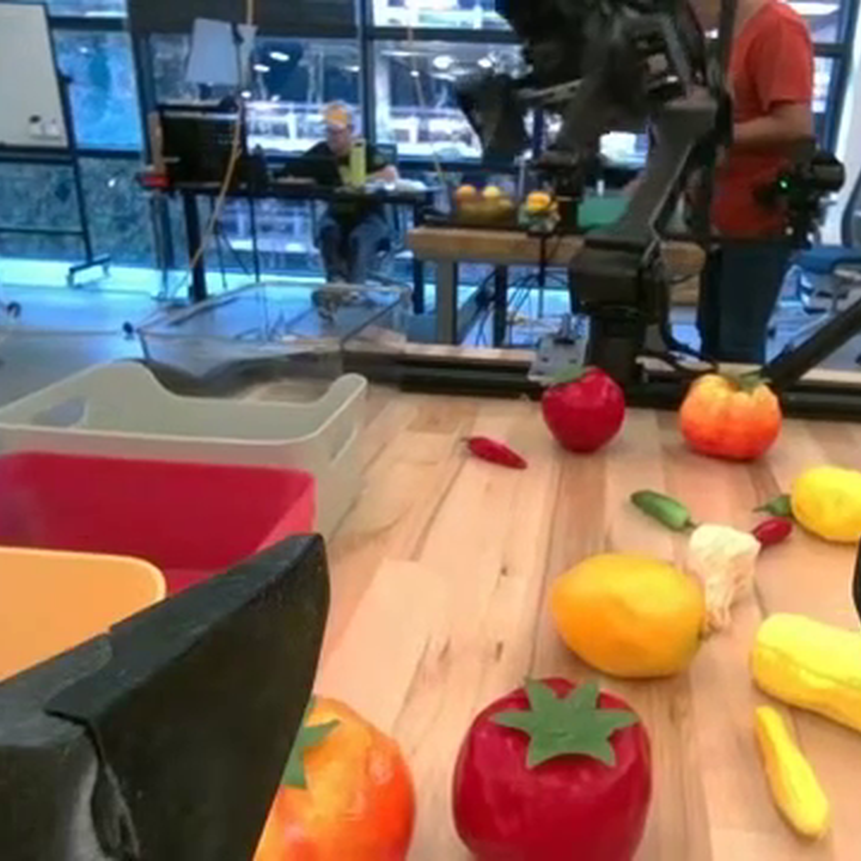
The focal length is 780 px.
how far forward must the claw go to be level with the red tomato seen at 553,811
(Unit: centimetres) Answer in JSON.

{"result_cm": 8.2}

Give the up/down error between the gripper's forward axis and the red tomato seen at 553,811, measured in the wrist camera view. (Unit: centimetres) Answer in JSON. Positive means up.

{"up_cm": -12.8}

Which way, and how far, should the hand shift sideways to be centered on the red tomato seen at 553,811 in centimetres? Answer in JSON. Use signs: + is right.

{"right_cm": -0.1}

